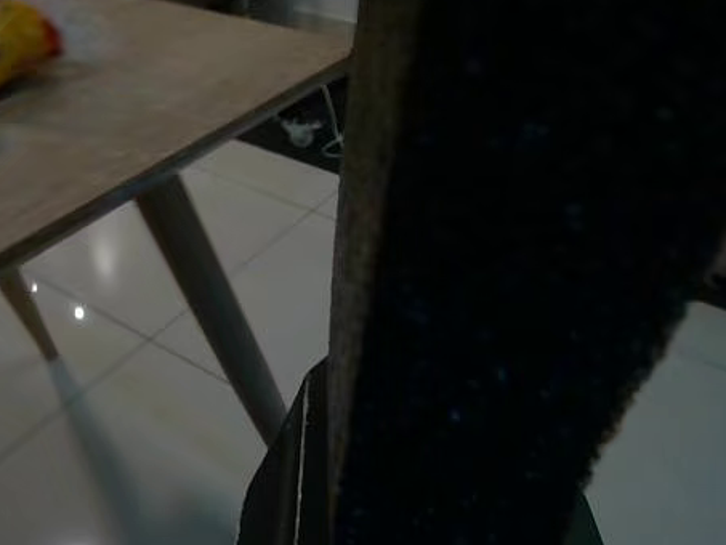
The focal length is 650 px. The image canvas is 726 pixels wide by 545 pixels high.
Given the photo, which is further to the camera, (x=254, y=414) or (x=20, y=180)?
(x=254, y=414)

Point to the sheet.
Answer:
(553,212)

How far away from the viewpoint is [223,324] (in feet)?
2.071

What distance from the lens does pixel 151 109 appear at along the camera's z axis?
1.400ft

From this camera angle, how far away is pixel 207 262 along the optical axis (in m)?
0.586

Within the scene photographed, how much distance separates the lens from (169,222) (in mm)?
537

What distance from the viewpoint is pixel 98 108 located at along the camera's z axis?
42.6cm

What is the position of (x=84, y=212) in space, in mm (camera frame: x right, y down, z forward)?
(-146, -32, 338)

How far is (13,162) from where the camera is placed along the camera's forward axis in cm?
37.0

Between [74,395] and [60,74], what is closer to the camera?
[60,74]

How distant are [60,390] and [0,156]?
0.834 meters

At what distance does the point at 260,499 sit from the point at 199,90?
0.423m

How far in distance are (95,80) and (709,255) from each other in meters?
0.484

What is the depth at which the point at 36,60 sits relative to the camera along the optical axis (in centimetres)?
43.9

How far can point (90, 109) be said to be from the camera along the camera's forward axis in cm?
42.4

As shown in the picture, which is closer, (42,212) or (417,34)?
(417,34)

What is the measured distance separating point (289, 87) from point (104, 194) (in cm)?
16.9

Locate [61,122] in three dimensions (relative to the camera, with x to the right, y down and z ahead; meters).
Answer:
(-0.193, -0.096, 0.411)
